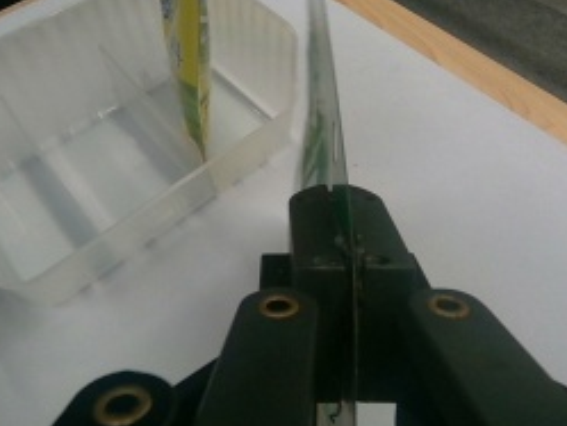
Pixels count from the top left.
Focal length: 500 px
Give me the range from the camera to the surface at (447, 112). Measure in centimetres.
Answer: The surface at (447, 112) sits about 39.2 centimetres away.
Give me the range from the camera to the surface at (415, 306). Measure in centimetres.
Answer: The surface at (415, 306) sits about 7.1 centimetres away.
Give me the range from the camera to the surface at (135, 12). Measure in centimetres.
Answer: The surface at (135, 12) sits about 36.3 centimetres away.
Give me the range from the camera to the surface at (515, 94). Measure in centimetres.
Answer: The surface at (515, 94) sits about 42.7 centimetres away.
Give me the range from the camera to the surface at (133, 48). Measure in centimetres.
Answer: The surface at (133, 48) sits about 38.2 centimetres away.
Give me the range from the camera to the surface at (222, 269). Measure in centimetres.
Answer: The surface at (222, 269) sits about 32.8 centimetres away.
